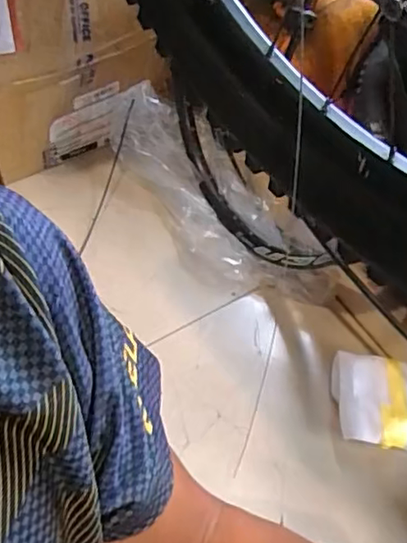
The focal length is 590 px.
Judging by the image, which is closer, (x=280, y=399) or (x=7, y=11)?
(x=7, y=11)

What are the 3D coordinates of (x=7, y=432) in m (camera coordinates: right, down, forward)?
(-0.078, 0.064, 0.238)

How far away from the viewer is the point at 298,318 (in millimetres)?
1109

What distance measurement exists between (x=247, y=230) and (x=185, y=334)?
240 mm

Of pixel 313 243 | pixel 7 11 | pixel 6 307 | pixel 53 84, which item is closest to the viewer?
pixel 6 307

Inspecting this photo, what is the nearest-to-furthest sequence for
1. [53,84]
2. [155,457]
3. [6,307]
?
[6,307] → [155,457] → [53,84]

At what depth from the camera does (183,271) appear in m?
1.123

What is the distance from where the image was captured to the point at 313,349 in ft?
3.621

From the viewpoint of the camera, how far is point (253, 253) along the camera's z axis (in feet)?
3.613

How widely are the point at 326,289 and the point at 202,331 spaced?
239 millimetres

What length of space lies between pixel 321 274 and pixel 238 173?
0.957 feet

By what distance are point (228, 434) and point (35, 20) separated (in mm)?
726

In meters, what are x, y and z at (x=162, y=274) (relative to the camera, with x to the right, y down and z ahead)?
(-0.079, 0.004, 1.124)

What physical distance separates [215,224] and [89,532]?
90.8 cm

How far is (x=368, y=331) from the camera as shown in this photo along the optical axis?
1.076 meters

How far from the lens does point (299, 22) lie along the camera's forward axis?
77.6 centimetres

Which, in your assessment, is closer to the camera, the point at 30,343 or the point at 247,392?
the point at 30,343

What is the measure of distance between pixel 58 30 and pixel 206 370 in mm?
624

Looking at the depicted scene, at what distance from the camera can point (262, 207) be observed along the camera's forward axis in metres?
1.166

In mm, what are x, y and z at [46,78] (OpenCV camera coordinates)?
(-272, -334, 983)

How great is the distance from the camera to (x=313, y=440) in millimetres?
972

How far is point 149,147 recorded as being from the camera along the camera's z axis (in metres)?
1.196

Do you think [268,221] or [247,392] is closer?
[247,392]
